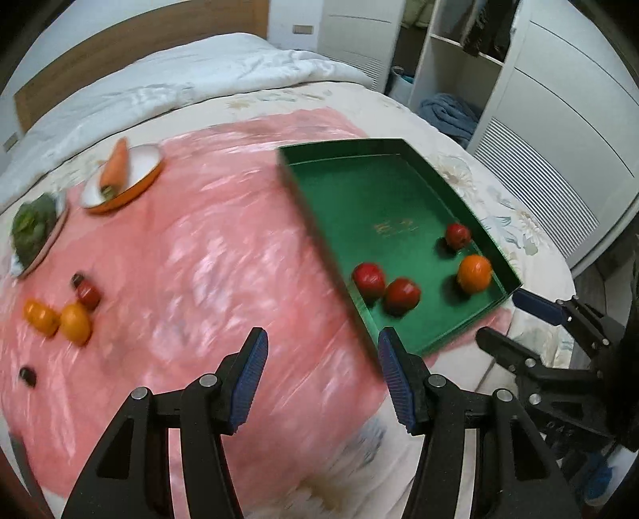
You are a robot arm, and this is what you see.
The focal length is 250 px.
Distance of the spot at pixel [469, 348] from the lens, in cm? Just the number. 21.4
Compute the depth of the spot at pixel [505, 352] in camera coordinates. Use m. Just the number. 0.122
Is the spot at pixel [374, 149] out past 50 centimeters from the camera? no
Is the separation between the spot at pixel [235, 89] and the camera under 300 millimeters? no
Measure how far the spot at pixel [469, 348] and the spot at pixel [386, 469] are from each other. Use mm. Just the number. 146
